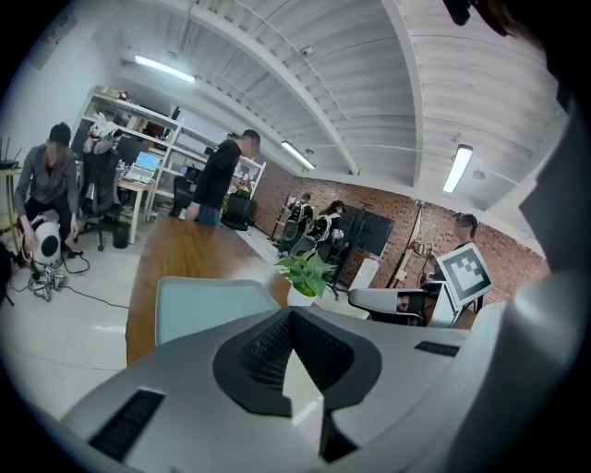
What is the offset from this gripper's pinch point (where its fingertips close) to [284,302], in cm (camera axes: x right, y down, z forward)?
(-3.4, 20.6, 36.4)

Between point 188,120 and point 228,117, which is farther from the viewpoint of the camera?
point 188,120

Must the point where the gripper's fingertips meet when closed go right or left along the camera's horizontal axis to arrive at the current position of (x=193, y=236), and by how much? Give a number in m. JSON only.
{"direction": "left", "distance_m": 0.533}

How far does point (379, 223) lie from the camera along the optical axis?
7.380 feet

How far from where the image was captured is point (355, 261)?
9.874 ft

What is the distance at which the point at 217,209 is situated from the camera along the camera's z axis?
45.03 inches

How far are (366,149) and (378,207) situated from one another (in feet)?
4.339

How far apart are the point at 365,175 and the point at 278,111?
258.0 centimetres

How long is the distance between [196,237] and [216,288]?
41.6cm

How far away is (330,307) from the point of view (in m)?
1.904

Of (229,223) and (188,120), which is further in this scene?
(188,120)

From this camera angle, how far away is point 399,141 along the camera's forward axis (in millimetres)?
1768

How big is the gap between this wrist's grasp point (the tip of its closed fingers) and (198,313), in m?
0.307

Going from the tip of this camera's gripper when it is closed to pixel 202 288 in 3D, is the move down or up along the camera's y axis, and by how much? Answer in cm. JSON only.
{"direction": "down", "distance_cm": 11.2}

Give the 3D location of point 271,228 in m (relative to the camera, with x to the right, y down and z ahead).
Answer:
(-0.763, -0.112, 5.013)

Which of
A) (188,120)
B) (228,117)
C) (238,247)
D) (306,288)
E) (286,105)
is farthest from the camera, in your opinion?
(188,120)

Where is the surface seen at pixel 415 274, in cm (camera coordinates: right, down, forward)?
(244.1, 85.8, 216.2)

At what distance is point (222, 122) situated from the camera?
8.156ft

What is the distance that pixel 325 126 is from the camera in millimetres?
2001

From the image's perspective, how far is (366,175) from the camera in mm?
3246

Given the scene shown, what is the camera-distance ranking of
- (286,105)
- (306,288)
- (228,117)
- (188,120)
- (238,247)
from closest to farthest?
(306,288) → (238,247) → (286,105) → (228,117) → (188,120)

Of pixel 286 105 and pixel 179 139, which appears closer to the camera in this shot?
pixel 286 105

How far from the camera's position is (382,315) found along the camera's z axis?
0.490 ft

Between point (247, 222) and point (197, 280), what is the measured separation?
282.7 cm

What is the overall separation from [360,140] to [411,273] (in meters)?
2.818

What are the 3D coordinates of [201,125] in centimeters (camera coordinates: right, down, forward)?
(-287.2, -340.2, 331.4)

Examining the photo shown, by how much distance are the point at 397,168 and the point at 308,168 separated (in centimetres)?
275.8
